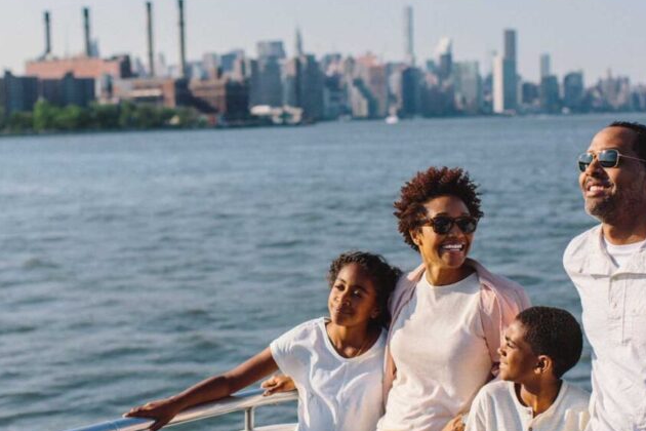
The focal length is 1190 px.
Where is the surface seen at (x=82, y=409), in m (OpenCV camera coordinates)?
(-2.78, 2.25, 13.87)

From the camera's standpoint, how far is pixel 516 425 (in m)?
3.72

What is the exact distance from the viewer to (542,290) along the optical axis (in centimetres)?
2097

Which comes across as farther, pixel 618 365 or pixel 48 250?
pixel 48 250

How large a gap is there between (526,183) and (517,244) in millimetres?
21789

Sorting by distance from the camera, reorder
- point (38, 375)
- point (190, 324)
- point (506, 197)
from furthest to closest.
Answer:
point (506, 197)
point (190, 324)
point (38, 375)

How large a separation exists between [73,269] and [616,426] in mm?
25680

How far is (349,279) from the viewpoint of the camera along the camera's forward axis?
4288 mm

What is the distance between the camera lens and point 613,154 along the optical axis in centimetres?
330

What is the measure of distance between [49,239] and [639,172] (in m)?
33.0

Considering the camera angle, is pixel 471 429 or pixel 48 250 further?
pixel 48 250

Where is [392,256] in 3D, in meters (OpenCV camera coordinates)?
(1.53, 0.90, 26.42)

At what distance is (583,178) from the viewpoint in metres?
3.36

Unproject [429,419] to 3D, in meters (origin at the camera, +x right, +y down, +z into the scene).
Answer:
(0.35, 0.68, 3.97)

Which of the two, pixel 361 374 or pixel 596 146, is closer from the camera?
pixel 596 146

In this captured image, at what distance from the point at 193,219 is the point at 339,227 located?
7.11 metres

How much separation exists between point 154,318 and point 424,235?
1603cm

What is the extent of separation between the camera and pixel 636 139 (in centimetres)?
332

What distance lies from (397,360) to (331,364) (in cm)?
37

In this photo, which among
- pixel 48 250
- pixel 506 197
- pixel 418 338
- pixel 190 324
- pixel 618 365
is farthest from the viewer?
pixel 506 197

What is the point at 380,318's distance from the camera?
4368 mm

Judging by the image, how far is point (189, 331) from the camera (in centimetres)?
1813

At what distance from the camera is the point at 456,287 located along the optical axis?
13.2 ft
